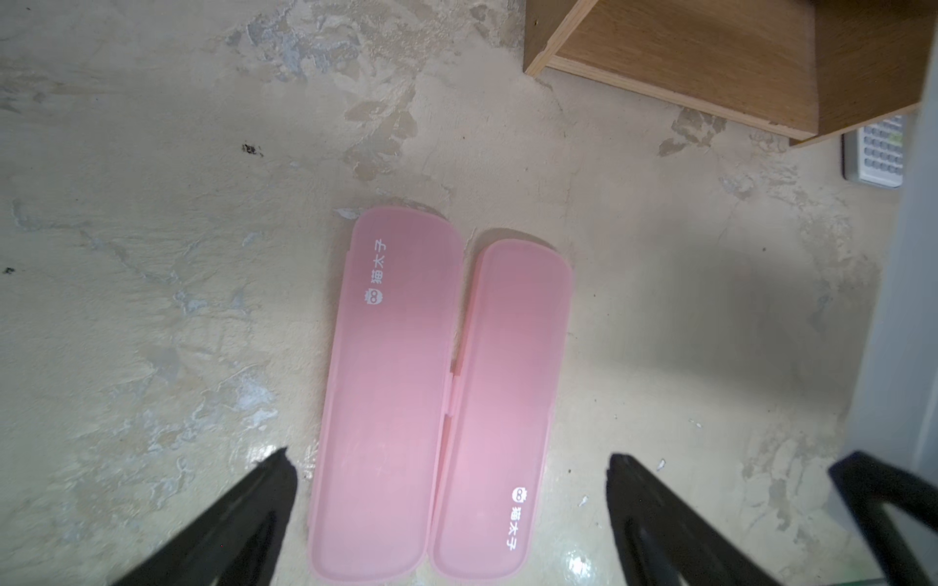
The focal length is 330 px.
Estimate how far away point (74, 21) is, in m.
0.182
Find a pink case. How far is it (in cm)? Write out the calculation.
Pixel: (392, 343)
Edges: (326, 388), (446, 405)
Span in the image = √((446 - 326)² + (405 - 388)²) = 121 px
Real span ≈ 7.4 cm
Distance = focal length × real span / span in the image = 330 × 7.4 / 121 = 20.2 cm
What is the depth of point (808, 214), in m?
0.345
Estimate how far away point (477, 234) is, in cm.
24.4
